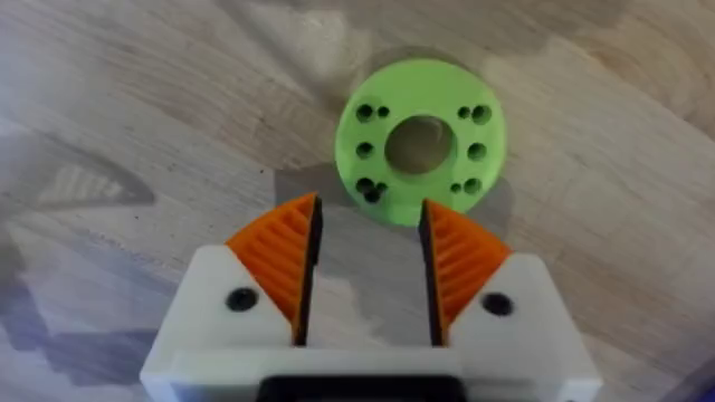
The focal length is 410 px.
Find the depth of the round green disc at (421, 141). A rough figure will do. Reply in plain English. 23 cm or so.
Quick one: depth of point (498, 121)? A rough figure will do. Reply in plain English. 20 cm, roughly.
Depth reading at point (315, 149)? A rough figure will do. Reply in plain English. I'd say 23 cm.
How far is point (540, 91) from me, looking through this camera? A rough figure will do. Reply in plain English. Looks like 22 cm.
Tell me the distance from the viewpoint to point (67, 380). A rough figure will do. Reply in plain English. 29 cm, roughly.
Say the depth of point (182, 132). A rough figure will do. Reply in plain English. Maybe 23 cm.
